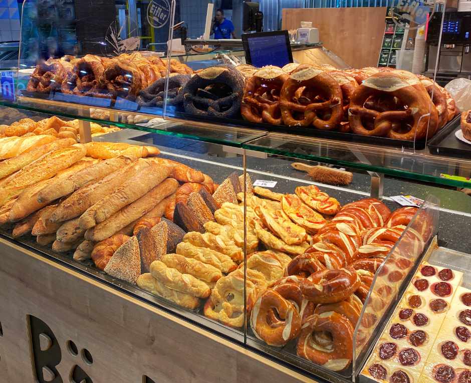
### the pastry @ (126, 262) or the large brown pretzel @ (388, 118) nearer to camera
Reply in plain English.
Checking the pastry @ (126, 262) against the large brown pretzel @ (388, 118), the one with less depth is the large brown pretzel.

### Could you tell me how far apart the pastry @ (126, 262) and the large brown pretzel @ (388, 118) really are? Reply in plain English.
Going straight from the pastry @ (126, 262) to the large brown pretzel @ (388, 118) covers 0.86m.

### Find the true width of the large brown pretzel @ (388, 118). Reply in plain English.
The real width of the large brown pretzel @ (388, 118) is roughly 0.19m.

